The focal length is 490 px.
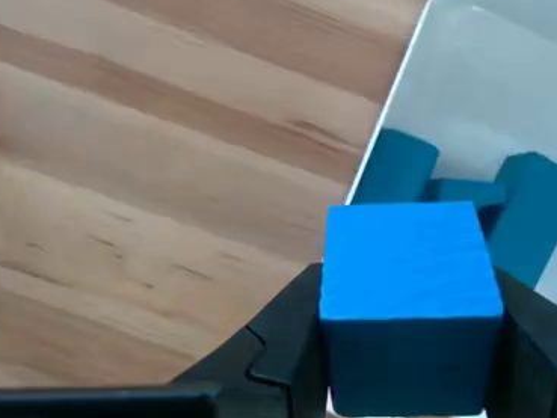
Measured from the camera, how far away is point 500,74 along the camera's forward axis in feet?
0.78

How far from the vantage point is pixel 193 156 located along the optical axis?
0.809ft

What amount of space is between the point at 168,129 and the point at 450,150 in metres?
0.14

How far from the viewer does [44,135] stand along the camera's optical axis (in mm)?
249

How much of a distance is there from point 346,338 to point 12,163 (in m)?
0.22

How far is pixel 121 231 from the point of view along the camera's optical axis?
24.8cm

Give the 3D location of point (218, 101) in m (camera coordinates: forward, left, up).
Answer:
(0.246, 0.028, 0.053)

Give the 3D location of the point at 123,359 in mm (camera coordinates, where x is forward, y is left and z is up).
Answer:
(249, 73, -72)

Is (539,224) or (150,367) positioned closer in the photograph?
(539,224)

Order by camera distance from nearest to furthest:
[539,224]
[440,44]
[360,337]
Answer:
1. [360,337]
2. [539,224]
3. [440,44]

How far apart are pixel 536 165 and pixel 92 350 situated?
22.5 cm

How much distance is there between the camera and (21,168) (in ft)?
0.82

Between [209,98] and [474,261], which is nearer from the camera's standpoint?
[474,261]

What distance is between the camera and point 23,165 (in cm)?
25.0

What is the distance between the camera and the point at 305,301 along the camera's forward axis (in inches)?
3.39

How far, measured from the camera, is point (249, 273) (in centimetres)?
24.6

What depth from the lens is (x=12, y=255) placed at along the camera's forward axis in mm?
250

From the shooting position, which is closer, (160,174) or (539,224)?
(539,224)

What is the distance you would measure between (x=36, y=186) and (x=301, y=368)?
0.713 feet

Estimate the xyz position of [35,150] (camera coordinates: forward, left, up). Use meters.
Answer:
(0.249, 0.114, 0.028)

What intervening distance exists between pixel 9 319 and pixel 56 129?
0.303ft

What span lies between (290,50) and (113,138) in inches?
3.77

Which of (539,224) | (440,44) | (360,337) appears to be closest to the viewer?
(360,337)
